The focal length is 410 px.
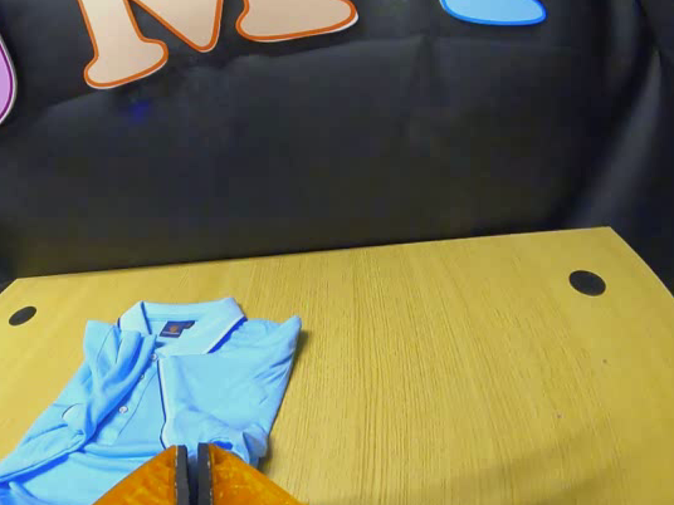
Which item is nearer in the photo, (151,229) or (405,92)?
(405,92)

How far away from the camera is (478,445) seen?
0.278m

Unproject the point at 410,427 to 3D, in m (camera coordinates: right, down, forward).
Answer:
(0.072, 0.158, 0.304)

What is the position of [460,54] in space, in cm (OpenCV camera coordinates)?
(19.0, -28.6, 45.8)

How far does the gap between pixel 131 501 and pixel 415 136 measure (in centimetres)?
52.2

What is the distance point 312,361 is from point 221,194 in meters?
0.289

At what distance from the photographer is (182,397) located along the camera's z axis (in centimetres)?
34.3

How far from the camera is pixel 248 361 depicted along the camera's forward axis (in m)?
0.396

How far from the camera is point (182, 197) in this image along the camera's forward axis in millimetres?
529

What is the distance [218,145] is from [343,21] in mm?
252

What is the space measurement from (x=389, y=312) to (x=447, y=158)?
0.248 meters

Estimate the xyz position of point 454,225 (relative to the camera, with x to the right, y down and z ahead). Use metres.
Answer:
(0.179, -0.046, 0.586)

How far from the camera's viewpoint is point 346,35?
43.9 cm

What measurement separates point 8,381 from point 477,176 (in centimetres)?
69.3

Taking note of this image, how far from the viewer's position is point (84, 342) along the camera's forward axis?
1.389 ft

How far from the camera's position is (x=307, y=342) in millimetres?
420

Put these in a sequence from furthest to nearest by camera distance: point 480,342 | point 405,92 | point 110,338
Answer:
point 405,92 > point 110,338 > point 480,342

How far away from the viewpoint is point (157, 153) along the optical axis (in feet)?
1.601

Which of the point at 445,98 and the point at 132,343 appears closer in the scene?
the point at 132,343

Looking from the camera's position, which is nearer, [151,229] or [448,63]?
[448,63]

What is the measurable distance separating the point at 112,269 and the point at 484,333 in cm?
56.3

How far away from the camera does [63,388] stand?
0.340 m

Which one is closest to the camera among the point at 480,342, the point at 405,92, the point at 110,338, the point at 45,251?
the point at 480,342
